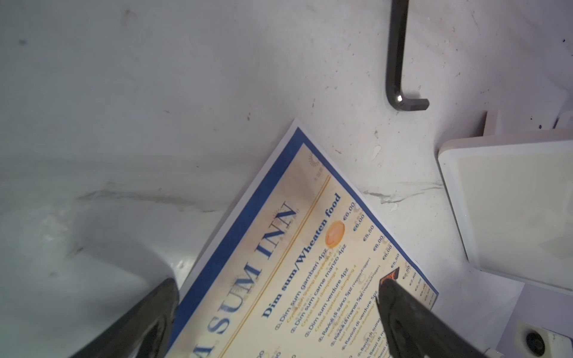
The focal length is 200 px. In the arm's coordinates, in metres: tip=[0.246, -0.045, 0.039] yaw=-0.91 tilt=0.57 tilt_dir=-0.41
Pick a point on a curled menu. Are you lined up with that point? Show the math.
Curled menu: at (279, 288)
Where the gripper would land: (262, 262)
Gap right in the image ≈ 0.011 m
Gap up in the image ≈ -0.021 m
Image right, in the arm's axes = (cos(yaw), sin(yaw)) = (cos(-0.91), sin(-0.91)) = (0.614, -0.790)
Image up, in the arm's axes = (-sin(yaw), cos(yaw)) = (0.790, 0.614)
Move = gap right × image right + gap up × image up = 0.011 × (0.614, -0.790) + (-0.021) × (0.790, 0.614) = (-0.010, -0.022) m
Target = tip + move = (0.246, -0.045) + (-0.010, -0.022) = (0.236, -0.067) m
Distance to move = √((-0.010)² + (-0.022)²) = 0.024 m
Lined up (within 0.02 m)? 0.024 ≥ 0.02, so no
